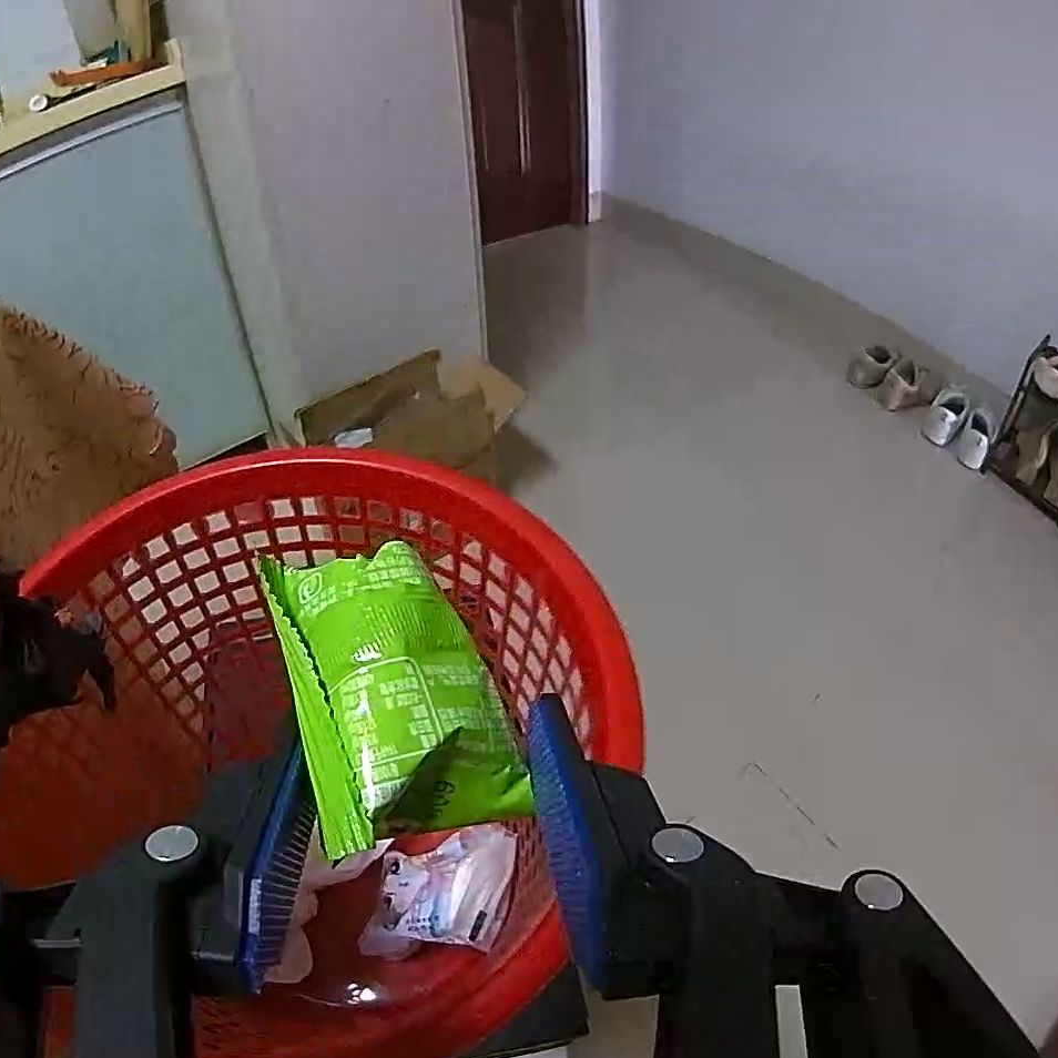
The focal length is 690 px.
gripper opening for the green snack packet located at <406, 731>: 3 centimeters
